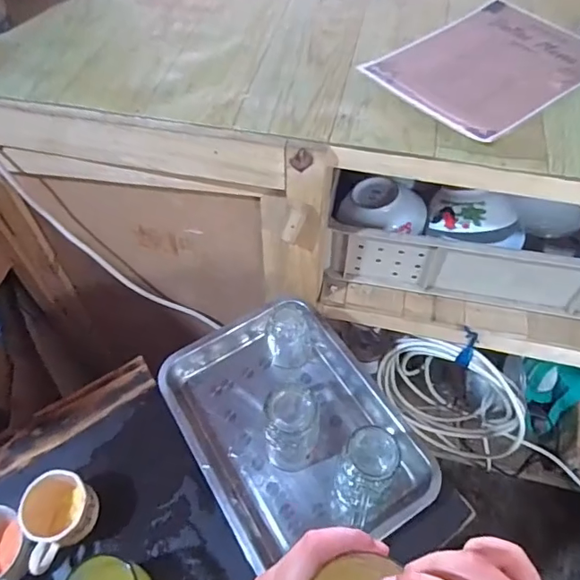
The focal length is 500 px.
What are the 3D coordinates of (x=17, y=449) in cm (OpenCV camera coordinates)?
(-44.5, 26.0, 80.6)

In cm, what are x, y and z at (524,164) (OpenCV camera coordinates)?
(26.9, -14.5, 58.4)

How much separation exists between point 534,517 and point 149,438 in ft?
3.382

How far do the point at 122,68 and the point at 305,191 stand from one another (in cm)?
31.1

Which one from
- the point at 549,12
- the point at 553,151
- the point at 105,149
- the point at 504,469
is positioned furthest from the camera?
the point at 504,469

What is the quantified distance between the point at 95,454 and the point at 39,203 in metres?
0.406

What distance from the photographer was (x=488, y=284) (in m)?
0.815

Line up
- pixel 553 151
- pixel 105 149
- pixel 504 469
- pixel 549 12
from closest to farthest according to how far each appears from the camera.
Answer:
pixel 553 151 < pixel 105 149 < pixel 549 12 < pixel 504 469

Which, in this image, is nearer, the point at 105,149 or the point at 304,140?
the point at 304,140

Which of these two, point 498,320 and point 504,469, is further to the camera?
point 504,469

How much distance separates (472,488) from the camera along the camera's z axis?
4.260ft

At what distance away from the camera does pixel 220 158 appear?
64.5 cm

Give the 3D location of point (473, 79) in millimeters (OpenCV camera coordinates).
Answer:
(241, -279, 663)

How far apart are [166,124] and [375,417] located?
1.599ft

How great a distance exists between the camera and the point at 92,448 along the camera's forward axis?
0.694m

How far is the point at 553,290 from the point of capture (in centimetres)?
79.7

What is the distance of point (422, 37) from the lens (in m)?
0.722

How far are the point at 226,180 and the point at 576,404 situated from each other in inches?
40.34

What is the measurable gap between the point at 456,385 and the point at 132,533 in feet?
2.863

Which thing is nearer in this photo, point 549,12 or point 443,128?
point 443,128

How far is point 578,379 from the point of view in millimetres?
1241

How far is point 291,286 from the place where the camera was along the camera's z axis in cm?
82.8

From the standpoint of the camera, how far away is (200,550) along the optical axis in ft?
2.075
